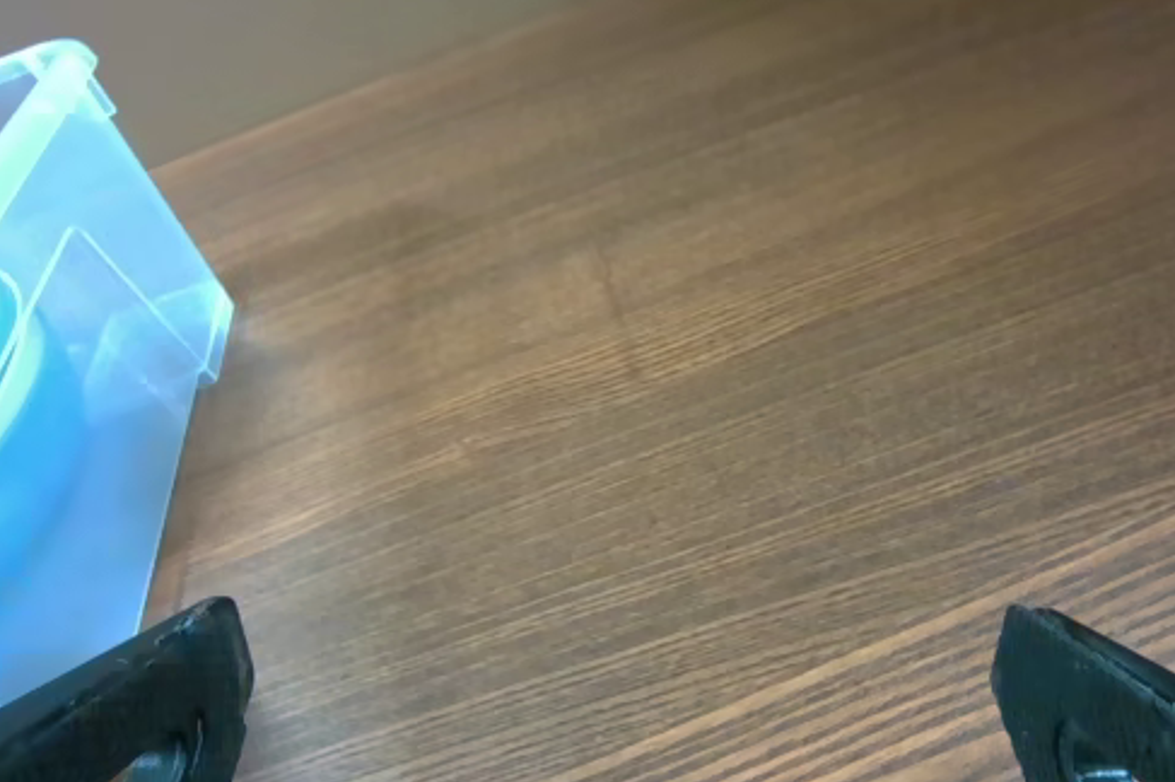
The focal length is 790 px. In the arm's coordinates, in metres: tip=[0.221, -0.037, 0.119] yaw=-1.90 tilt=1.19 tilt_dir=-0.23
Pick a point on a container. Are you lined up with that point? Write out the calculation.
Container: at (51, 298)
Where the gripper would land if it went straight down: below the picture
Gap right in the picture ≈ -0.226 m
Gap up in the picture ≈ 0.161 m
Picture right, in the arm's axes = (cos(yaw), sin(yaw)) = (cos(-1.90), sin(-1.90)) = (-0.323, -0.946)
Picture up, in the arm's axes = (-sin(yaw), cos(yaw)) = (0.946, -0.323)
Move = gap right × picture right + gap up × picture up = -0.226 × (-0.323, -0.946) + 0.161 × (0.946, -0.323) = (0.225, 0.162) m
Target = tip + move = (0.221, -0.037) + (0.225, 0.162) = (0.446, 0.125) m
Distance to move = √(0.225² + 0.162²) = 0.277 m
Lined up (within 0.02 m)? 0.277 ≥ 0.02, so no
